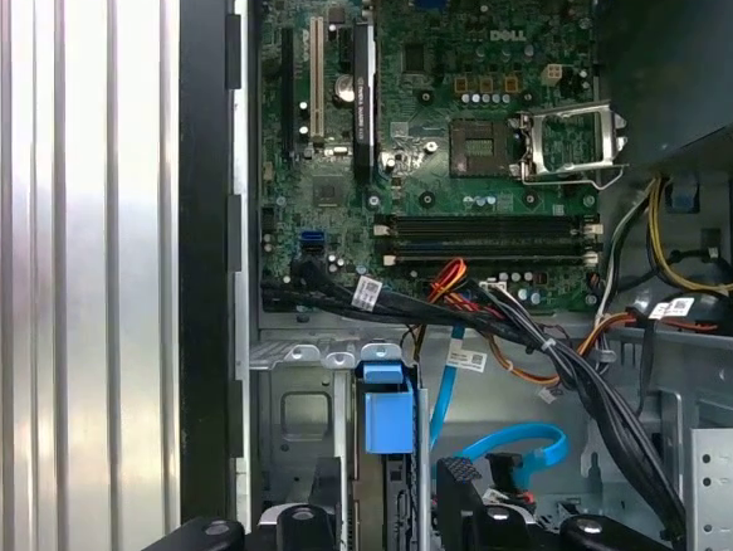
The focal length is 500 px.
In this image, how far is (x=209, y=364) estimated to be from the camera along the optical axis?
198 mm

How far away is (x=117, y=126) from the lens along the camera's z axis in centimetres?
37.8

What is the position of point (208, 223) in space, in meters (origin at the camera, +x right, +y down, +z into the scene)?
(-0.064, -0.021, 0.200)

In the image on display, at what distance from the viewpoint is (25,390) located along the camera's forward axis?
366mm

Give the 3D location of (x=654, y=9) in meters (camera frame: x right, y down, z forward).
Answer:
(0.180, -0.166, 0.315)

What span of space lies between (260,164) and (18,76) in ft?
0.662

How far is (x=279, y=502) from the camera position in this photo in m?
0.362

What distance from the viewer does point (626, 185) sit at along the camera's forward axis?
37.9cm

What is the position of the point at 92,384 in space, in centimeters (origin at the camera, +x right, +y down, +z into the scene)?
(-20.7, 8.2, 36.8)

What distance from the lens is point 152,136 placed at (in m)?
0.379

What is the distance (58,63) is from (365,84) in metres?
0.253

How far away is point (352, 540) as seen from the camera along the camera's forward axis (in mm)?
217

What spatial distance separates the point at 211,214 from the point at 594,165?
0.269 m

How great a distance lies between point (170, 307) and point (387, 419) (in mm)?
227

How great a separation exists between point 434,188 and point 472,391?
0.507 feet

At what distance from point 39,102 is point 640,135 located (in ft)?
1.415

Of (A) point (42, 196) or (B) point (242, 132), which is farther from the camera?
(A) point (42, 196)

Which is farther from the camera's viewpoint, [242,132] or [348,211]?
[348,211]

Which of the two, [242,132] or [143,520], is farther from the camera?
[143,520]

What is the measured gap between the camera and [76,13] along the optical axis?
0.380 meters

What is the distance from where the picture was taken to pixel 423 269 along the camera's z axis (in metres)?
0.358
